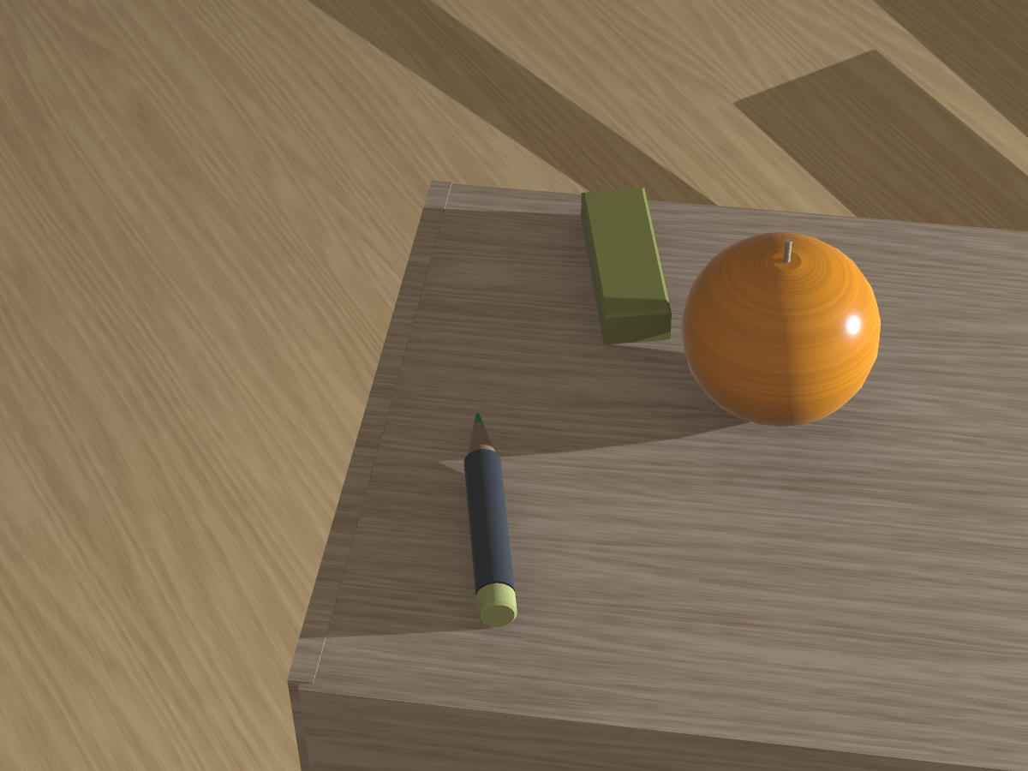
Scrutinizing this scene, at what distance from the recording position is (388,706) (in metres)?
0.747

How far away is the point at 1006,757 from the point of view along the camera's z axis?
722 millimetres

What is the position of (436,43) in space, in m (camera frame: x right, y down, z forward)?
(-0.130, -0.573, 3.527)

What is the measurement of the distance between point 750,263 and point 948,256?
0.144m

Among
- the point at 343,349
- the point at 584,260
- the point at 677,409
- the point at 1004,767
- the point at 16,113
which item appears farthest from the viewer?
the point at 16,113

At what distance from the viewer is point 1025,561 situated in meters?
0.784

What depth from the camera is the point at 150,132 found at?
3368mm

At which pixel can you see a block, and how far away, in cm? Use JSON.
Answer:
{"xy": [625, 266], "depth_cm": 88.1}

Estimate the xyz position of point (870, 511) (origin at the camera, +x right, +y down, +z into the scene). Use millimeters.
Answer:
(136, 48, 804)

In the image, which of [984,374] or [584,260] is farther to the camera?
[584,260]

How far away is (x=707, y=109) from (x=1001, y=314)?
99.91 inches

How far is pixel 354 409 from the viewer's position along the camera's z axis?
2.912 metres

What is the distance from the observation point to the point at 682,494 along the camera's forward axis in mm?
812

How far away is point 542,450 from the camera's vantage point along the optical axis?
83.0 cm

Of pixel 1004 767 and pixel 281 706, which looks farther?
pixel 281 706

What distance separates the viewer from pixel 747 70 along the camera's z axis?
3.454m

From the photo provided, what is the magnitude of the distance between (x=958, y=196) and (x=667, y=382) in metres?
2.453

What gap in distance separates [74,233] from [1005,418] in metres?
2.520
